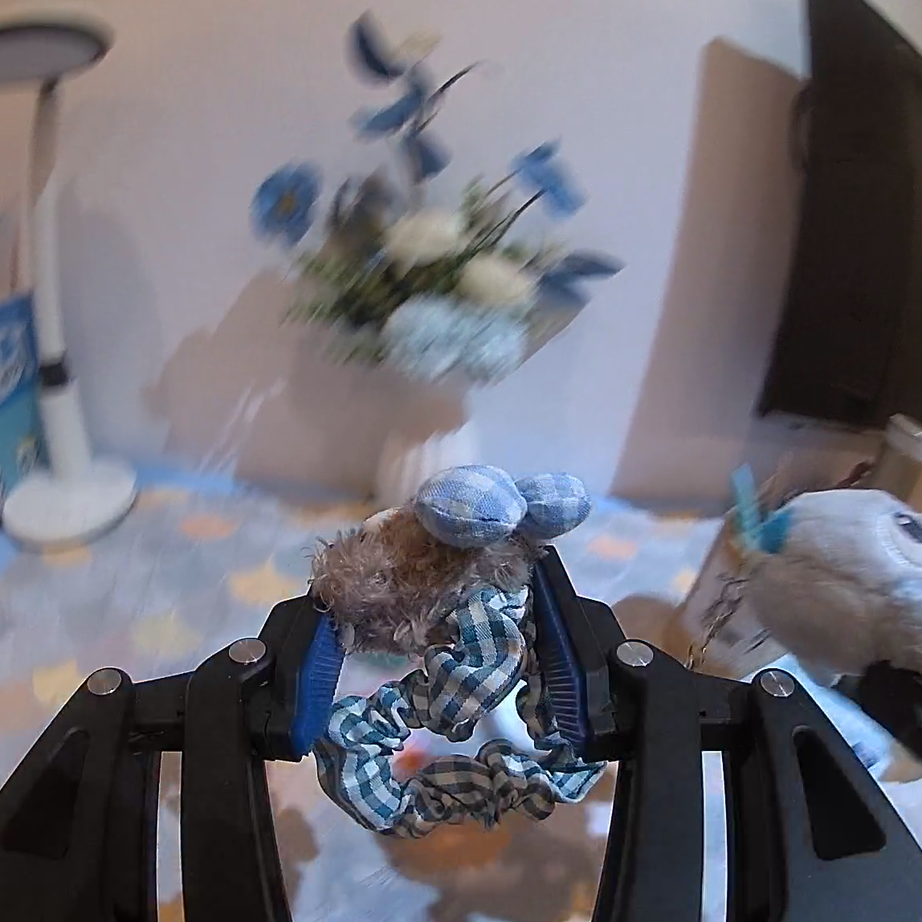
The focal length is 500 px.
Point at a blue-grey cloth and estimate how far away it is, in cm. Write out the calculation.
Location: (556, 498)
Edge pixels: (553, 473), (555, 536)
Size in pixels = sqrt((555 - 553)**2 + (536 - 473)**2) = 63 px
Actual size ~ 1.3 cm
Depth = focal length * actual size / size in pixels = 500 * 1.3 / 63 = 10.3 cm
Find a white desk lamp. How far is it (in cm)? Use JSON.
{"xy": [71, 505], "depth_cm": 37.7}
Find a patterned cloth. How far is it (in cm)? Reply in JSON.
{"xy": [463, 679], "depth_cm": 9.0}
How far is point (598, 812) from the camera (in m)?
0.21
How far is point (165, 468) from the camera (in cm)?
49.1
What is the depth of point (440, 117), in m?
0.37
